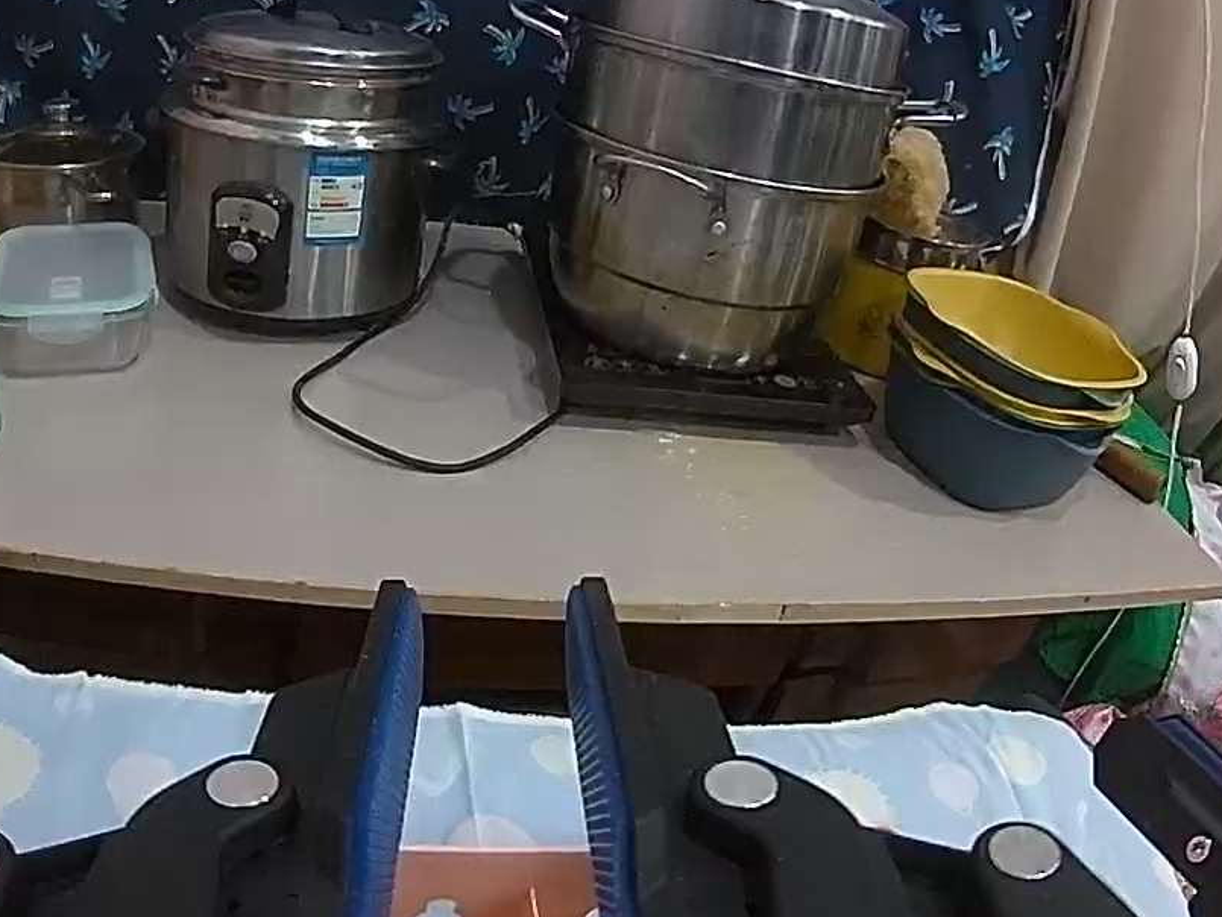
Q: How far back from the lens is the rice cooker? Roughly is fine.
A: 72 cm
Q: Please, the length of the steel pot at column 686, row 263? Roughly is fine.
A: 25 cm
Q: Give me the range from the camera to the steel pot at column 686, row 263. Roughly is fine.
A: 71 cm
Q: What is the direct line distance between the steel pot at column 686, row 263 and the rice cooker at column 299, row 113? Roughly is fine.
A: 33 cm
